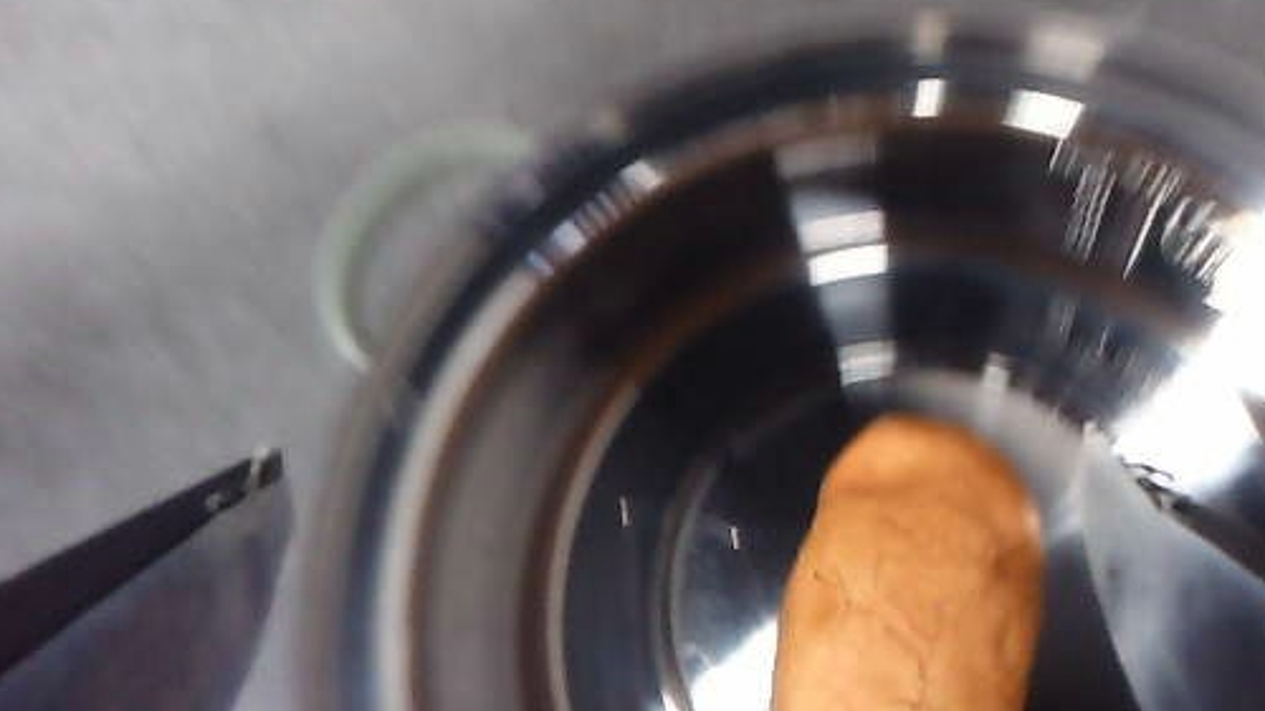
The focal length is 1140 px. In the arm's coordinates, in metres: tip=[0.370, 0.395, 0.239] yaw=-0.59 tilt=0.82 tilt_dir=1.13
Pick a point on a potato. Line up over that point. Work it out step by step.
Potato: pixel (909, 621)
Where the gripper would land: (780, 625)
Offset right in the picture ~ 0.027 m
Offset up in the picture ~ 0.000 m
Picture right, in the arm's axes = (cos(yaw), sin(yaw)) = (cos(-0.59), sin(-0.59)) = (0.831, -0.556)
Picture up, in the arm's axes = (-sin(yaw), cos(yaw)) = (0.556, 0.831)
Move = offset right * picture right + offset up * picture up = 0.027 * (0.831, -0.556) + 0.000 * (0.556, 0.831) = (0.022, -0.015) m
New position = tip + move = (0.370, 0.395) + (0.022, -0.015) = (0.392, 0.380) m
Distance to move = sqrt(0.022**2 + (-0.015)**2) = 0.027 m
Lined up before the move (within 0.02 m)? 0.027 >= 0.02, so no
